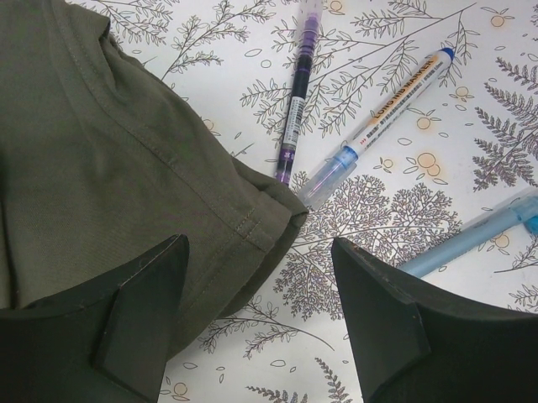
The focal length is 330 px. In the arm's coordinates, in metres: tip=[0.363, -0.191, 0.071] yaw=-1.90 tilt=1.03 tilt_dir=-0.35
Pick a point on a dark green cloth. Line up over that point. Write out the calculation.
Dark green cloth: at (113, 168)
Where the gripper would land: (258, 245)
Gap right in the image ≈ -0.077 m
Gap up in the image ≈ 0.039 m
Image right, in the arm's axes = (cos(yaw), sin(yaw)) = (cos(-1.90), sin(-1.90)) = (-0.323, -0.946)
Image up, in the arm's axes = (-sin(yaw), cos(yaw)) = (0.946, -0.323)
Move = gap right × image right + gap up × image up = -0.077 × (-0.323, -0.946) + 0.039 × (0.946, -0.323) = (0.062, 0.060) m
Target = tip + move = (0.363, -0.191) + (0.062, 0.060) = (0.425, -0.131) m
Distance to move = √(0.062² + 0.060²) = 0.086 m
Lined up already (within 0.02 m)? 0.086 ≥ 0.02, so no
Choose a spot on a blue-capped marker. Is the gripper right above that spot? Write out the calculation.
Blue-capped marker: at (318, 189)
Where the gripper would land: (258, 245)
Gap right in the image ≈ 0.036 m
Gap up in the image ≈ 0.034 m
Image right, in the arm's axes = (cos(yaw), sin(yaw)) = (cos(-1.90), sin(-1.90)) = (-0.323, -0.946)
Image up, in the arm's axes = (-sin(yaw), cos(yaw)) = (0.946, -0.323)
Move = gap right × image right + gap up × image up = 0.036 × (-0.323, -0.946) + 0.034 × (0.946, -0.323) = (0.021, -0.045) m
Target = tip + move = (0.363, -0.191) + (0.021, -0.045) = (0.384, -0.236) m
Distance to move = √(0.021² + (-0.045)²) = 0.050 m
Lined up (within 0.02 m)? 0.050 ≥ 0.02, so no
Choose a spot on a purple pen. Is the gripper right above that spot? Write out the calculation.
Purple pen: at (284, 168)
Where the gripper would land: (258, 245)
Gap right in the image ≈ 0.016 m
Gap up in the image ≈ 0.047 m
Image right, in the arm's axes = (cos(yaw), sin(yaw)) = (cos(-1.90), sin(-1.90)) = (-0.323, -0.946)
Image up, in the arm's axes = (-sin(yaw), cos(yaw)) = (0.946, -0.323)
Move = gap right × image right + gap up × image up = 0.016 × (-0.323, -0.946) + 0.047 × (0.946, -0.323) = (0.039, -0.030) m
Target = tip + move = (0.363, -0.191) + (0.039, -0.030) = (0.402, -0.221) m
Distance to move = √(0.039² + (-0.030)²) = 0.049 m
Lined up (within 0.02 m)? 0.049 ≥ 0.02, so no
